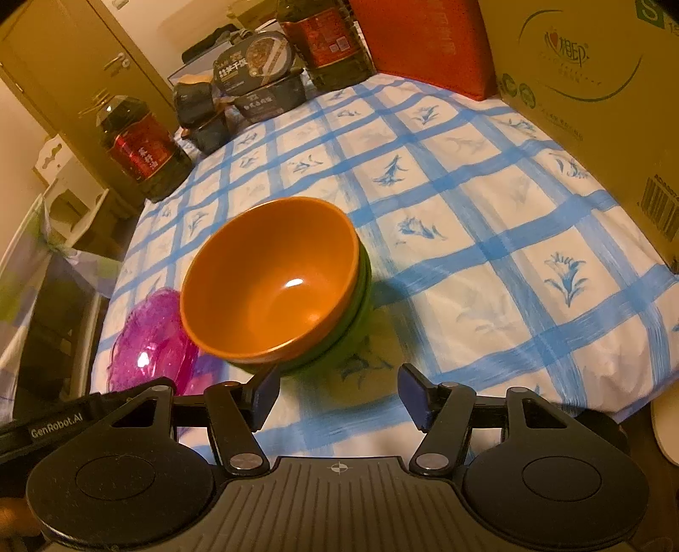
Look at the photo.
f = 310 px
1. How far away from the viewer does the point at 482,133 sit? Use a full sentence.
The depth of the point at 482,133 is 0.387 m.
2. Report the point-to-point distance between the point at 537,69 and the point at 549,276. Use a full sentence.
The real-world distance between the point at 537,69 and the point at 549,276 is approximately 0.283 m.
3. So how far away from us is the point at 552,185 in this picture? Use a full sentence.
Measured from the camera, the point at 552,185 is 0.297 m away.
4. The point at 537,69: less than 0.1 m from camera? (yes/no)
no
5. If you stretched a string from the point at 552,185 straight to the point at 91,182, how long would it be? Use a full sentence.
The point at 91,182 lies at a distance from the point at 552,185 of about 2.082 m.
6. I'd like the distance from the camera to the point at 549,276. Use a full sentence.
From the viewpoint of this photo, the point at 549,276 is 0.257 m away.
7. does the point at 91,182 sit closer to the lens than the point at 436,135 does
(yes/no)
no
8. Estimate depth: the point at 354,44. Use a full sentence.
The distance between the camera and the point at 354,44 comes out to 0.565 m.
